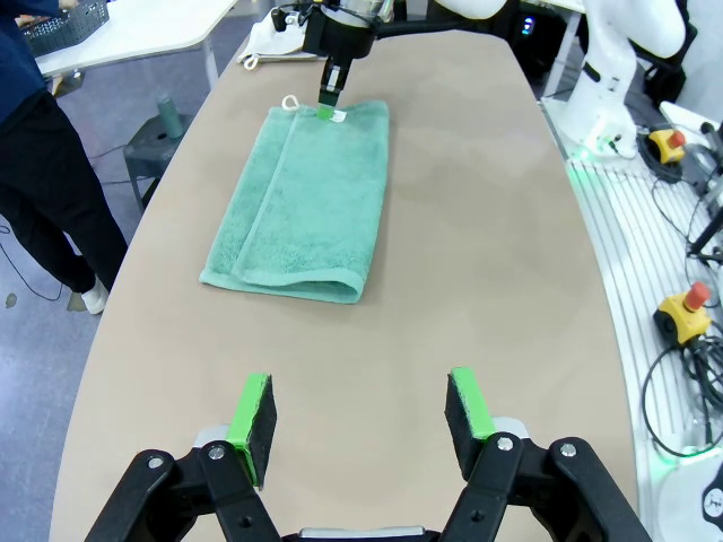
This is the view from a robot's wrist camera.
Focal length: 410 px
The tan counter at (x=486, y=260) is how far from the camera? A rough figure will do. around 465 mm
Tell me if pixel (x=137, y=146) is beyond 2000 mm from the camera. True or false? false
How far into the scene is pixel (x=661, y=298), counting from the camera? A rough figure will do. around 607 mm
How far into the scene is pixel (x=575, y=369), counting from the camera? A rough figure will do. around 391 mm
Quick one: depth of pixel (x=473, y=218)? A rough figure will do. around 500 mm
